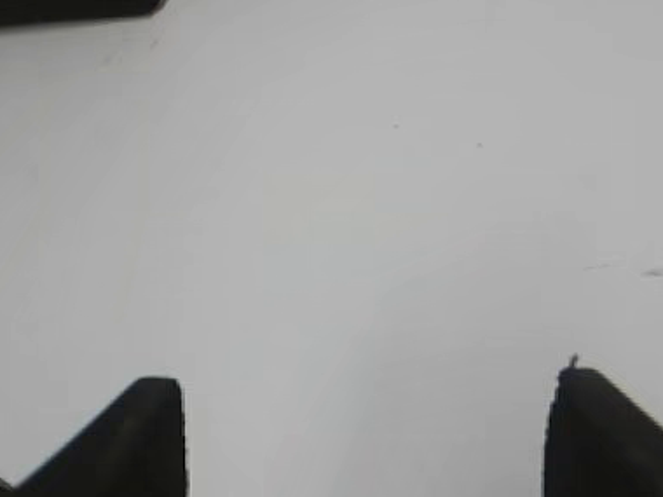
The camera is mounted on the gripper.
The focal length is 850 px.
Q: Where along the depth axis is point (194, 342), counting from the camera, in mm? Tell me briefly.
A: In this image, the depth of point (194, 342) is roughly 358mm.
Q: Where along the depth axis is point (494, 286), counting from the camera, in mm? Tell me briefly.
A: In this image, the depth of point (494, 286) is roughly 368mm.
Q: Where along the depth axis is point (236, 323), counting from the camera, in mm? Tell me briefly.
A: In this image, the depth of point (236, 323) is roughly 362mm.
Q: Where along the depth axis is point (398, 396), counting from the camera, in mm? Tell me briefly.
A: In this image, the depth of point (398, 396) is roughly 343mm.
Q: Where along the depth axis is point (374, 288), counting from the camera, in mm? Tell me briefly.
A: In this image, the depth of point (374, 288) is roughly 369mm.
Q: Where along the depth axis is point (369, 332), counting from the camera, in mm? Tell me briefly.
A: In this image, the depth of point (369, 332) is roughly 358mm.
